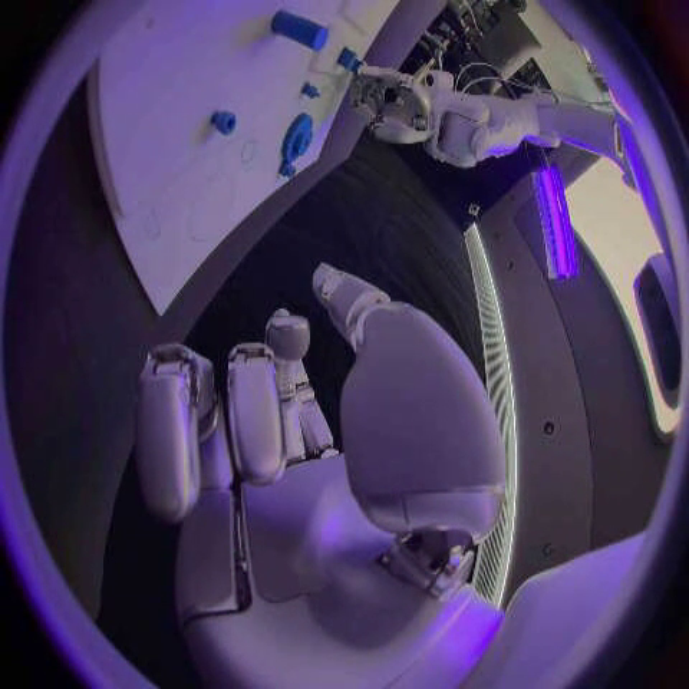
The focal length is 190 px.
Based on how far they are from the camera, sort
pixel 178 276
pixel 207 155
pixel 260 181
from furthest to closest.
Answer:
pixel 260 181 > pixel 178 276 > pixel 207 155

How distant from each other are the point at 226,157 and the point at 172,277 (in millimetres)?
109

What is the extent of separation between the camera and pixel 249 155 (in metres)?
0.158

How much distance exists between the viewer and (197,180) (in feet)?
0.368

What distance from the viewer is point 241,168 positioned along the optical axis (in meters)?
0.162

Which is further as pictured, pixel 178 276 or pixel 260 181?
pixel 260 181

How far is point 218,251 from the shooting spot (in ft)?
0.769

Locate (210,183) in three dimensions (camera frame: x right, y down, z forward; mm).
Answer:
(-115, -118, 130)

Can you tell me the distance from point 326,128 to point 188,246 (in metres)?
0.322

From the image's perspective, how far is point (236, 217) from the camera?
0.216 meters

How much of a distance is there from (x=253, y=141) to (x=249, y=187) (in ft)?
0.199

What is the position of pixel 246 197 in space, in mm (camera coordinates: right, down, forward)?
(-119, -154, 209)

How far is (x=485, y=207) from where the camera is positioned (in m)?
2.155

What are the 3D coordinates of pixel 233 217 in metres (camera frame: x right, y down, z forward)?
(-0.135, -0.132, 0.209)

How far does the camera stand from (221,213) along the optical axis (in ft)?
0.588

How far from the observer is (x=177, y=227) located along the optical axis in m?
0.123

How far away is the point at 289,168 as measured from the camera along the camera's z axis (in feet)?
0.789

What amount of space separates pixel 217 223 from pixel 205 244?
0.024m

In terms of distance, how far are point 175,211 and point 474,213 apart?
344.5 centimetres

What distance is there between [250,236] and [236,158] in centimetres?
17.7

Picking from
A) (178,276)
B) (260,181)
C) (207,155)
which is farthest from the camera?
(260,181)
